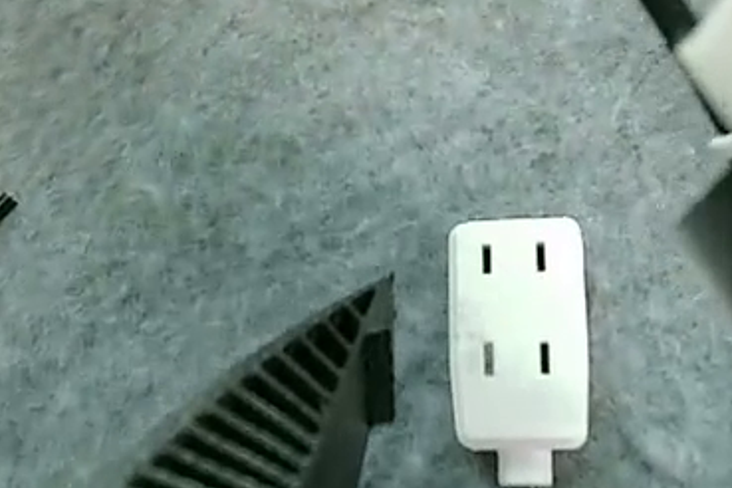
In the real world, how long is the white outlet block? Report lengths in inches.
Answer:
approx. 2 inches
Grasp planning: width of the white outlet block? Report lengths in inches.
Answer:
approx. 1 inch
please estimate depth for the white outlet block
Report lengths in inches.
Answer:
approx. 7 inches
